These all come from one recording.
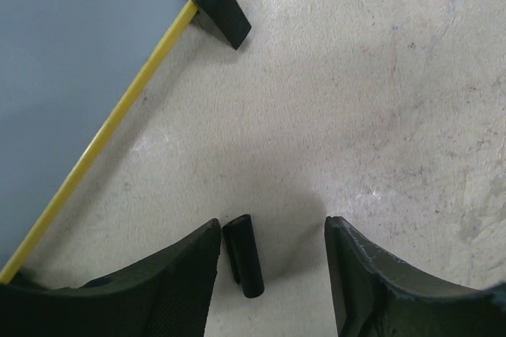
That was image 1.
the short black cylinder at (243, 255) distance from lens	0.151 meters
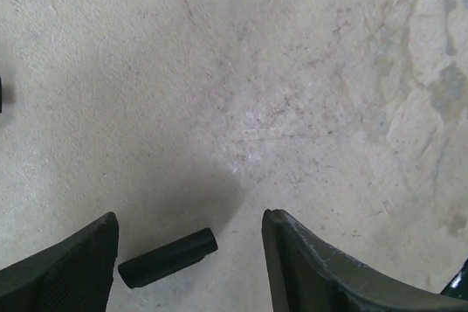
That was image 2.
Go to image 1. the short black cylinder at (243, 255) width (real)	0.015 meters
